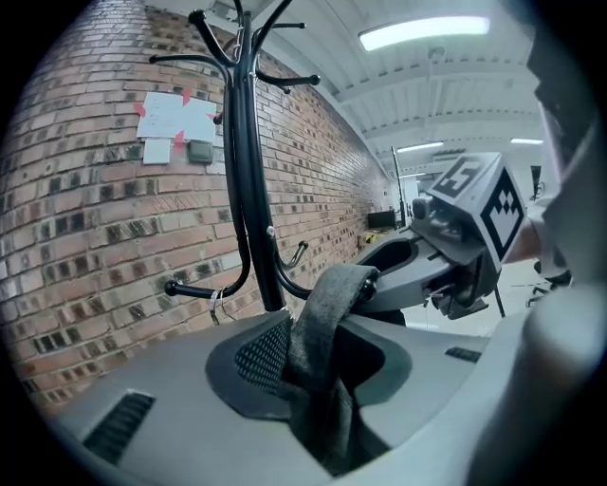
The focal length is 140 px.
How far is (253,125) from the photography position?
157mm

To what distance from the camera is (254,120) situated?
0.513ft

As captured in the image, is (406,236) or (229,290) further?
(229,290)

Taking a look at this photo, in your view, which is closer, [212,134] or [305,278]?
[212,134]

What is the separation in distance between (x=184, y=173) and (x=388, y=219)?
2.388m

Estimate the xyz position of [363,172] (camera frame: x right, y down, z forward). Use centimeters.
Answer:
(97.9, -116.8, 213.2)

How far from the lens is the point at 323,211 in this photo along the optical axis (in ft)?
3.536

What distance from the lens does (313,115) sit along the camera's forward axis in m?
1.008

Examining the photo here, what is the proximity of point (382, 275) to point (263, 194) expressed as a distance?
15.8 cm

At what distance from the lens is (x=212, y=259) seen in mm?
464

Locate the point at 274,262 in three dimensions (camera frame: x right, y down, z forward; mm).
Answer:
(-37, 24, 174)

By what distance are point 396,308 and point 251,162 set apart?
218 mm

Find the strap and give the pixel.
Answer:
(322,324)

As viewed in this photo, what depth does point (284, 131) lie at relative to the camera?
740 millimetres

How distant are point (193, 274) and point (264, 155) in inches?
24.33

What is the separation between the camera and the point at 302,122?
2.891ft

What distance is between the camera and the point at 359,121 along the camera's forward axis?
2318mm

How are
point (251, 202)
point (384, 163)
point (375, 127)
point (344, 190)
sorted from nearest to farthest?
1. point (251, 202)
2. point (344, 190)
3. point (375, 127)
4. point (384, 163)
